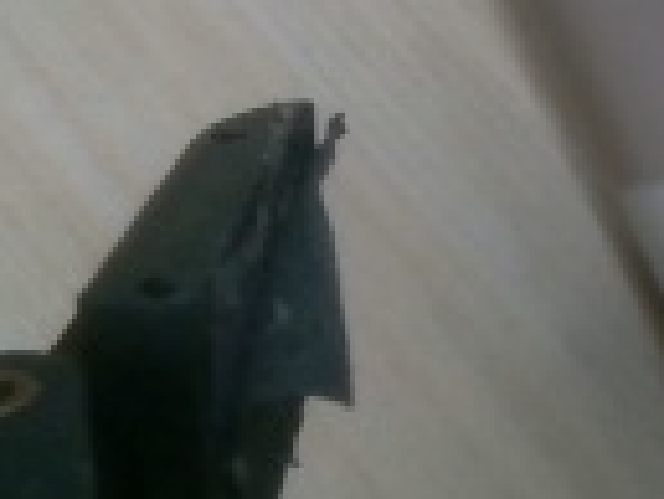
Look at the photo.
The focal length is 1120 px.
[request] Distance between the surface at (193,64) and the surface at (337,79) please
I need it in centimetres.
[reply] 1.9 cm.
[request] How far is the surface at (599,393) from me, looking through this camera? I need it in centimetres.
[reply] 14.0 cm.
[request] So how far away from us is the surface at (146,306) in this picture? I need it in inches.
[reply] 2.8 in.
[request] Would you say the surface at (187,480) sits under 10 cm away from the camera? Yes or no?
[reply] Yes.
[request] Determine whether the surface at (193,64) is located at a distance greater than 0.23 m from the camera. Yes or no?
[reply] No.
